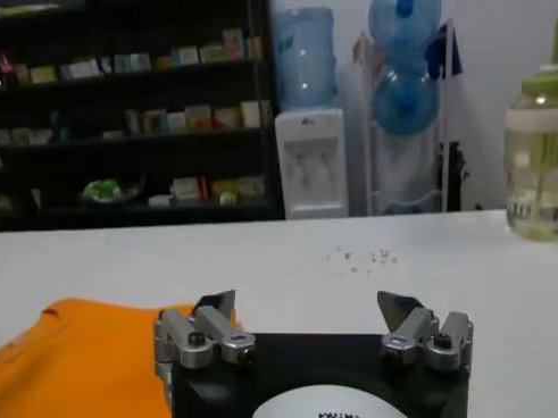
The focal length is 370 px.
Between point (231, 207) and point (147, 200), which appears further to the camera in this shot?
point (147, 200)

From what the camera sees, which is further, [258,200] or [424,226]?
[258,200]

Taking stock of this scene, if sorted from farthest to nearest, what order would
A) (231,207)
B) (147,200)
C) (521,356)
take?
(147,200) > (231,207) > (521,356)

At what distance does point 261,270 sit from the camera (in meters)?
0.521

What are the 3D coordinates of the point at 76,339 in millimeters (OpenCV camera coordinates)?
(-232, 149, 430)

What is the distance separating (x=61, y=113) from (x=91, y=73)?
1.299 ft

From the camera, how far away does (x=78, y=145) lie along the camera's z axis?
2.128m

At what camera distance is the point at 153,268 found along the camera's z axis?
56.8 centimetres

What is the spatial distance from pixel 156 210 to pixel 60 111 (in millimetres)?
809

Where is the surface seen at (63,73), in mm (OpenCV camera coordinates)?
(-1164, -732, 2028)

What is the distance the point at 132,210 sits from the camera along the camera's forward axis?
2.225m

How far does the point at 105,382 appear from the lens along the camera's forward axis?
365mm

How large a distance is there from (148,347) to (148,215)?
1938mm

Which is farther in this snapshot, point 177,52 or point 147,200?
point 147,200

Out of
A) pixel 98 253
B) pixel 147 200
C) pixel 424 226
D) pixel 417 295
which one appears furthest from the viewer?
pixel 147 200

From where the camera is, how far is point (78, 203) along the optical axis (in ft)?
6.979

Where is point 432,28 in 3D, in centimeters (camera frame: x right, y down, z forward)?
(58.3, -68.3, 139.0)

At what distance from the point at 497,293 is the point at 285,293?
0.243 m

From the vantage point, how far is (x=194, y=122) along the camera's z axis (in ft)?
6.374

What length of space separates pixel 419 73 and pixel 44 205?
83.05 inches

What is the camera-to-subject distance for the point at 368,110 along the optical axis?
5.476 feet

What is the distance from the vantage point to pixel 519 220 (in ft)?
1.672

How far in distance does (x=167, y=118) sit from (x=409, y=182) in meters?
1.276
